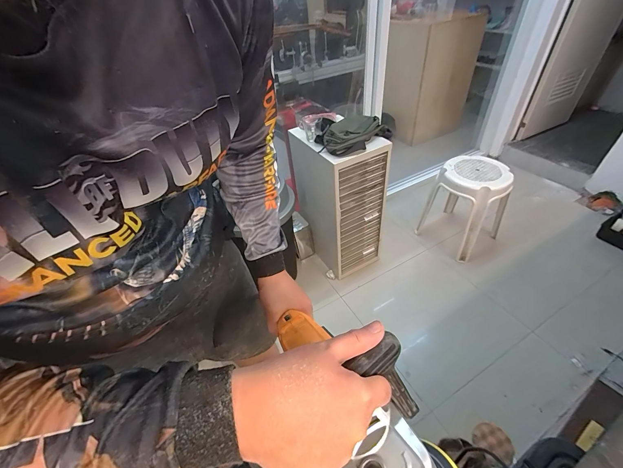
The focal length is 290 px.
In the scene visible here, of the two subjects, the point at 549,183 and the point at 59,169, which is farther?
the point at 549,183

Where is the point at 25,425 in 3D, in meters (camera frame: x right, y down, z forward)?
(-0.190, 0.127, 0.190)

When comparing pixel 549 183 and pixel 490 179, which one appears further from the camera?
pixel 549 183

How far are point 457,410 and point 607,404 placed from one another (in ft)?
1.633

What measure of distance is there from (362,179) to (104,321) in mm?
1077

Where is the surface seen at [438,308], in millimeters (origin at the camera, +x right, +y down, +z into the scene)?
(643, 377, 1446)

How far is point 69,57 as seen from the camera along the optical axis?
165 mm

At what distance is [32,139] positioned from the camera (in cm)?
16.3

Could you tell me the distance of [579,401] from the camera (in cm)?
105.4

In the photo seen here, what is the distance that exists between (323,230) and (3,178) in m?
1.292

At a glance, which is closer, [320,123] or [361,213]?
[320,123]

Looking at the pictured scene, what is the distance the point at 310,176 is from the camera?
1330 millimetres

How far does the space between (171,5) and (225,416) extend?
11.45 inches

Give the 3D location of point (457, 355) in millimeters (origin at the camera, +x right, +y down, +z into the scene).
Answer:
(662, 553, 1298)

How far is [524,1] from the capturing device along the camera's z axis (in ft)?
5.540

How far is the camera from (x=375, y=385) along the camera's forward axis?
0.829 ft

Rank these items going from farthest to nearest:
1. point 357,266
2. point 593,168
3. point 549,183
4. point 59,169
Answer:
point 549,183
point 593,168
point 357,266
point 59,169

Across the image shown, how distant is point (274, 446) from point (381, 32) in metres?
1.522

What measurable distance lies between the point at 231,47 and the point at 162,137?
0.095m

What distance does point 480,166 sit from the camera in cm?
147.9

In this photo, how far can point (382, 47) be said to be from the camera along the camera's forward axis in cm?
131.9

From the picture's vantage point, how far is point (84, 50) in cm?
17.0

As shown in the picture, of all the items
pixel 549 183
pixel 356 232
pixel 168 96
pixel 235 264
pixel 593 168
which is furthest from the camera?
pixel 549 183
